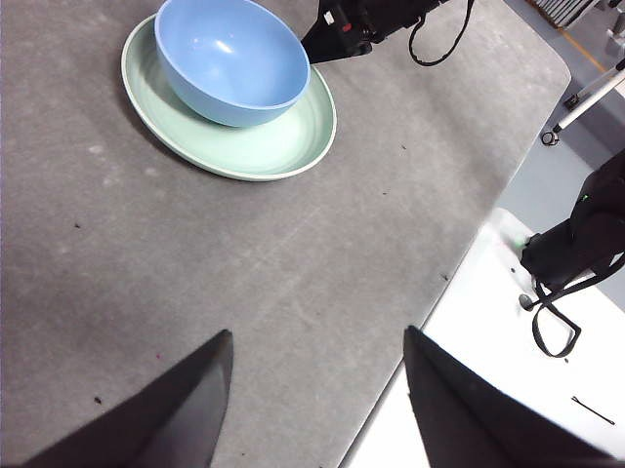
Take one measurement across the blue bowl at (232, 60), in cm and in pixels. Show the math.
Real size ≈ 13.3 cm
Opposite edges: (160, 63), (308, 63)
Size in the image = 308 − 160 = 148 px
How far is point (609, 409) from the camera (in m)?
0.460
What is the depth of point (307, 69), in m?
0.414
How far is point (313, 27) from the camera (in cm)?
44.5
